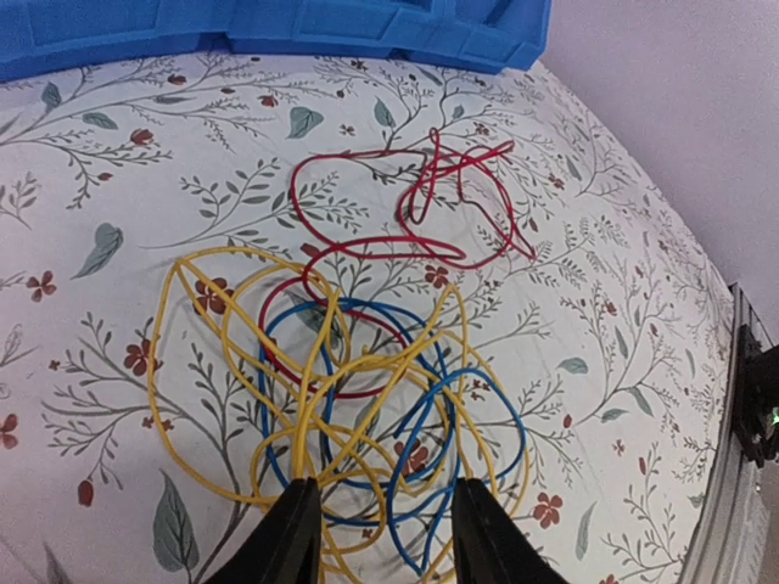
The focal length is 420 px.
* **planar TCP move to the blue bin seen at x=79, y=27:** Left by 0.15 metres, then up by 0.14 metres
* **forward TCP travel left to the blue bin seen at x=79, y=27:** 0.11 metres
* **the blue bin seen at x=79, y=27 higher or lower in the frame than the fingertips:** Higher
